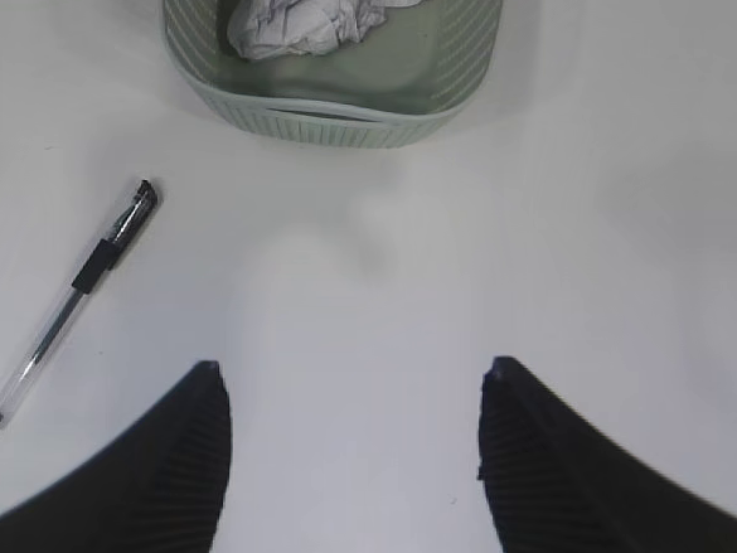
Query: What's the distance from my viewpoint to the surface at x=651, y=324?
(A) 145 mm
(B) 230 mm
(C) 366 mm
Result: (C) 366 mm
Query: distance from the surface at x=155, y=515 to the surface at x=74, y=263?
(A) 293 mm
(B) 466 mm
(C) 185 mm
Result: (A) 293 mm
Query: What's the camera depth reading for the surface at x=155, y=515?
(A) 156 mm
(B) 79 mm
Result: (B) 79 mm
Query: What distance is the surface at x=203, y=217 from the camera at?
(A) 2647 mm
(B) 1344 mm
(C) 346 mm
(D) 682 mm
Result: (C) 346 mm
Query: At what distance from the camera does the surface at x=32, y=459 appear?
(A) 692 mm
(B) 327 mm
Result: (B) 327 mm
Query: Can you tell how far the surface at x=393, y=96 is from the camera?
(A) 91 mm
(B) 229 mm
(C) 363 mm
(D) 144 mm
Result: (C) 363 mm
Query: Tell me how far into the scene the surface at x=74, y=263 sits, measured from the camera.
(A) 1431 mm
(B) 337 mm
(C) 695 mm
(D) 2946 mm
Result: (B) 337 mm
